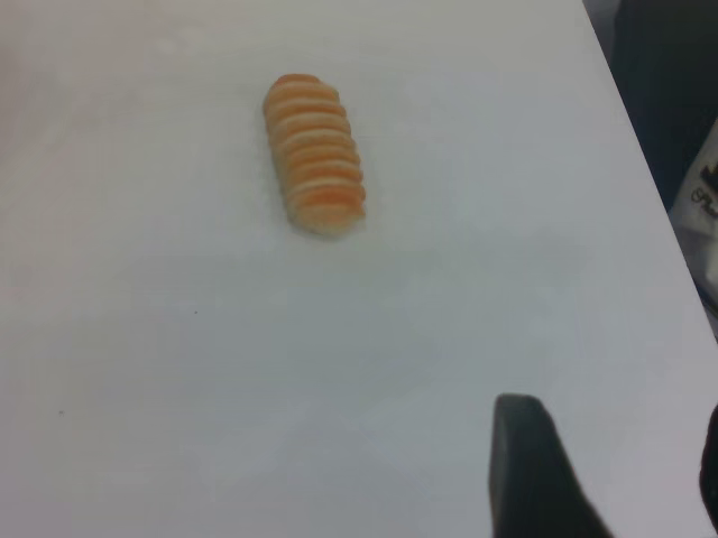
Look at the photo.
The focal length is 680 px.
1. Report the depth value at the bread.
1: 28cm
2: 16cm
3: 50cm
3
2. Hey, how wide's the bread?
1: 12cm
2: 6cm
2
